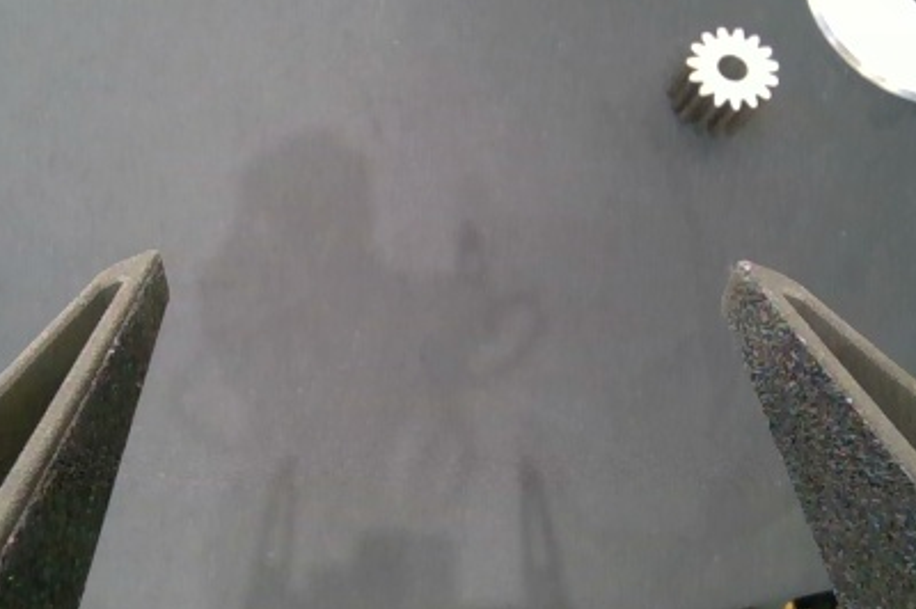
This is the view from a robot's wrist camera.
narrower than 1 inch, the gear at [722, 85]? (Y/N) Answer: N
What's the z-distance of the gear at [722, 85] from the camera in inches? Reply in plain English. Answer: Around 13.4 inches.
